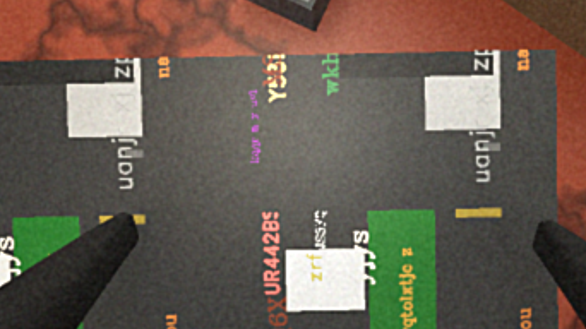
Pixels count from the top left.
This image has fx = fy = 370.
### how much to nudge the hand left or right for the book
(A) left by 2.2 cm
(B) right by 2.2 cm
(A)

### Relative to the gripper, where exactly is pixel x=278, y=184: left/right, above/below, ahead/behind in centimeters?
left by 1.5 cm, then up by 0.7 cm, then forward by 1.0 cm

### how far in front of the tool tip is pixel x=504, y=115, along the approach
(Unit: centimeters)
1.8 cm

